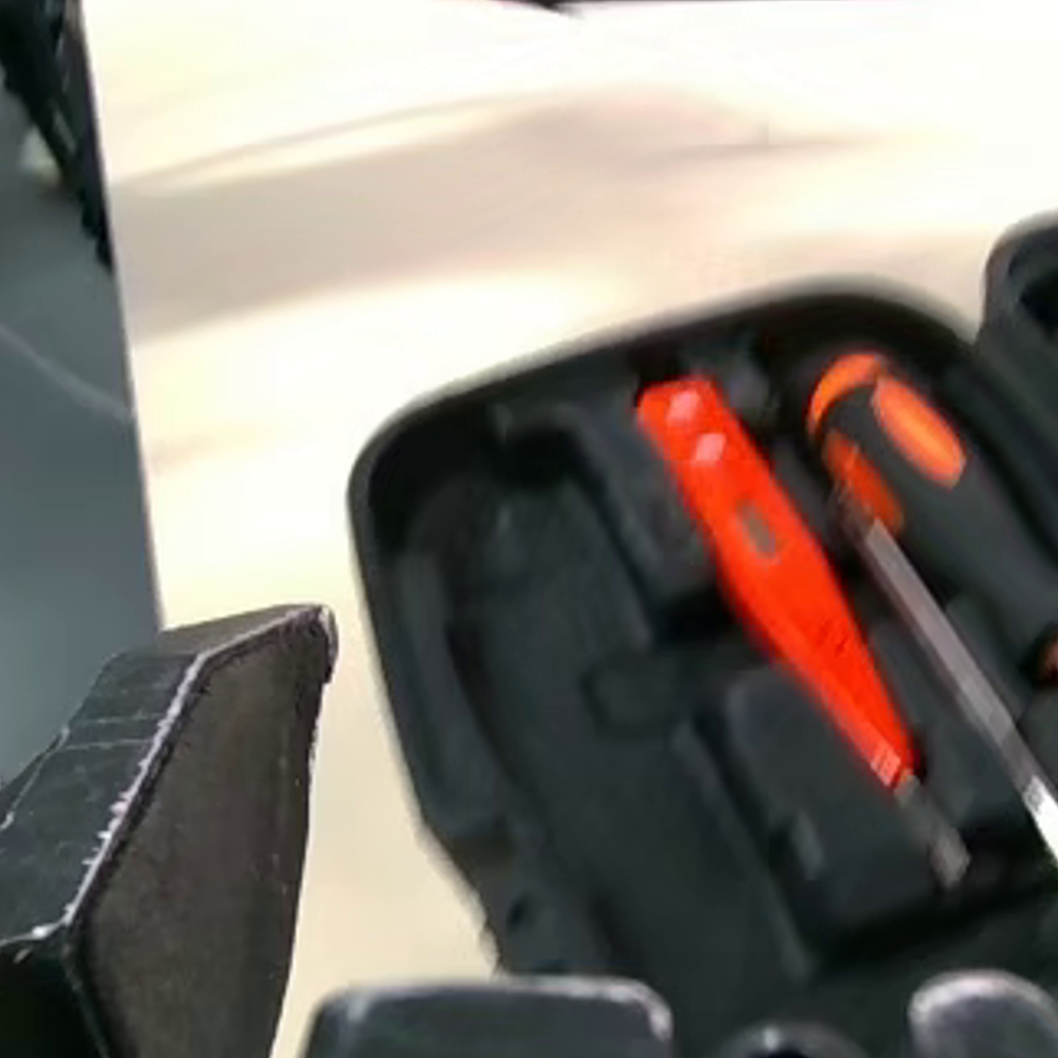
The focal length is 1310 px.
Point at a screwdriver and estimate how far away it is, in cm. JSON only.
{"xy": [783, 593], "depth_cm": 24.2}
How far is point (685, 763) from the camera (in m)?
0.237
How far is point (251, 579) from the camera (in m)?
0.276
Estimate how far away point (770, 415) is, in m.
0.277
